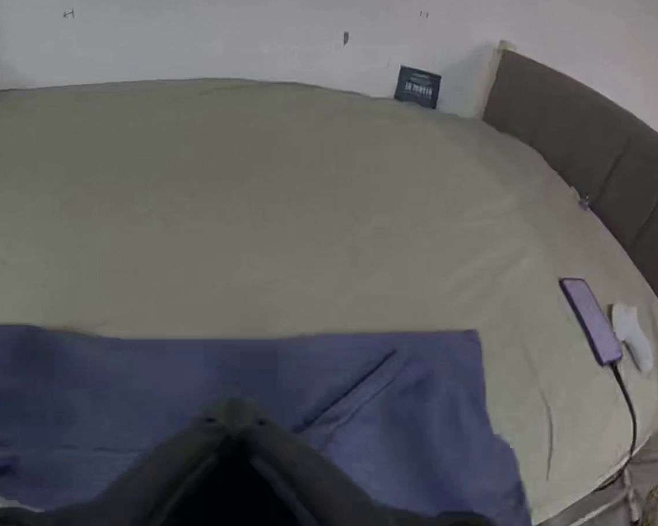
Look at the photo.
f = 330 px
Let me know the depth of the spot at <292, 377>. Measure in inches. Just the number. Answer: 10.3
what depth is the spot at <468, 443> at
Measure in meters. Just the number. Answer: 0.231
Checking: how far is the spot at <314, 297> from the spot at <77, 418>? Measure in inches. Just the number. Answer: 9.8
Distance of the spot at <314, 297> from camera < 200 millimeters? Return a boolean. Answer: False
